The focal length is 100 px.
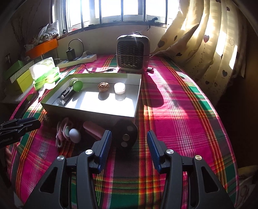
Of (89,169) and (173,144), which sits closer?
(89,169)

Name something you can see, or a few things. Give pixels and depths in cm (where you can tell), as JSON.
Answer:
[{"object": "black disc", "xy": [125, 134], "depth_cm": 14.1}, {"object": "small heater", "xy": [133, 51], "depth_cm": 28.0}, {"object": "walnut", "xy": [103, 87], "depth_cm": 23.6}, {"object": "small white jar", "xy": [120, 88], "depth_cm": 23.7}, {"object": "orange bin", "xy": [42, 48]}, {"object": "white tray", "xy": [135, 103]}]

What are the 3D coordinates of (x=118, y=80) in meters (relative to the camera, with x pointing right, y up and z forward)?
(-0.026, 0.077, 0.271)

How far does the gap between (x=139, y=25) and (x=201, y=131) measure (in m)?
0.631

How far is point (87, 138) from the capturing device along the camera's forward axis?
16.1 cm

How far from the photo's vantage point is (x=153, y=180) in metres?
0.110

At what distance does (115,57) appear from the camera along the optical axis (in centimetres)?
49.0

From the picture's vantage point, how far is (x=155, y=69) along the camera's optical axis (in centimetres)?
36.3

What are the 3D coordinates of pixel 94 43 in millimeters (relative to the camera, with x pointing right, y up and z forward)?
(-225, 429, 538)

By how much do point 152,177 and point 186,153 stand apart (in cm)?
7.1

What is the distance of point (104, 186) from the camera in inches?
4.11

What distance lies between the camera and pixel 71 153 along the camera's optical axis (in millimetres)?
138

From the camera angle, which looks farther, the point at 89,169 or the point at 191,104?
the point at 191,104

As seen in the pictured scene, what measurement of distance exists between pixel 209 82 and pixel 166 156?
813 mm

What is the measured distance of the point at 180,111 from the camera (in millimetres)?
202

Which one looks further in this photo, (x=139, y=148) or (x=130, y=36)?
(x=130, y=36)

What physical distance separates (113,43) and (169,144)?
2.090 ft

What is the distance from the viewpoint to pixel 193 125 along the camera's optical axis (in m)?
0.173
